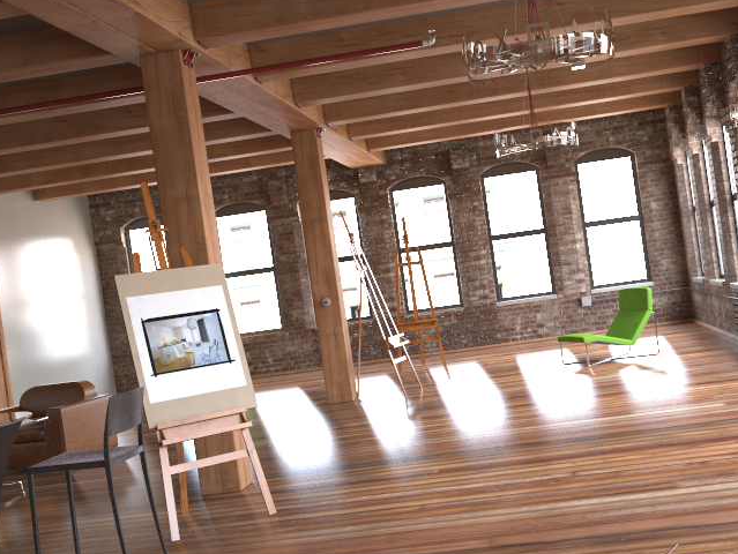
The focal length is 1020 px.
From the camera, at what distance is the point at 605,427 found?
749 cm

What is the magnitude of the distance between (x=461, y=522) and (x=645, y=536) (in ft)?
3.57

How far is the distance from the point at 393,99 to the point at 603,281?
19.8 ft

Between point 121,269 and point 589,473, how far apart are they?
40.2ft

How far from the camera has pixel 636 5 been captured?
805cm

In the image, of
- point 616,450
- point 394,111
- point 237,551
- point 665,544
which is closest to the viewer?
point 665,544

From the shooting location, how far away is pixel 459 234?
1610 cm

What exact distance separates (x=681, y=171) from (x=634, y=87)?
3.14m

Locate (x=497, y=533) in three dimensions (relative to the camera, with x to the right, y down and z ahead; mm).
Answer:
(633, 1268, 5019)

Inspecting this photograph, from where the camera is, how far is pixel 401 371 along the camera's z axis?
1405cm

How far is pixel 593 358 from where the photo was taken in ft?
40.3

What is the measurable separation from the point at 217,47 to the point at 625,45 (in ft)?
13.1

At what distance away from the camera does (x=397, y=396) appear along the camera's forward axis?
11.3 m

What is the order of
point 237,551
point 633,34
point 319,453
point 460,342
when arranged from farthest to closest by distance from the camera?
point 460,342 → point 633,34 → point 319,453 → point 237,551

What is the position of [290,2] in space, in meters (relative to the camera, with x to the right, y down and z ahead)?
(-0.53, -1.86, 7.00)

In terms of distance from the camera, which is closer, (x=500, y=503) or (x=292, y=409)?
(x=500, y=503)

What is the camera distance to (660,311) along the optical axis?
15.6 meters

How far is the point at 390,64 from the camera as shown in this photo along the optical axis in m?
9.85

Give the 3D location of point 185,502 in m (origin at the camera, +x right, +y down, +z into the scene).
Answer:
(-1.17, 1.45, 6.64)

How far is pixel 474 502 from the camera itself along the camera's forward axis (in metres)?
5.75

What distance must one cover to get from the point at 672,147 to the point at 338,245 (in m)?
5.43

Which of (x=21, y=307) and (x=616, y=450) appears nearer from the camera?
(x=616, y=450)

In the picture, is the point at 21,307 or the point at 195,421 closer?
the point at 195,421
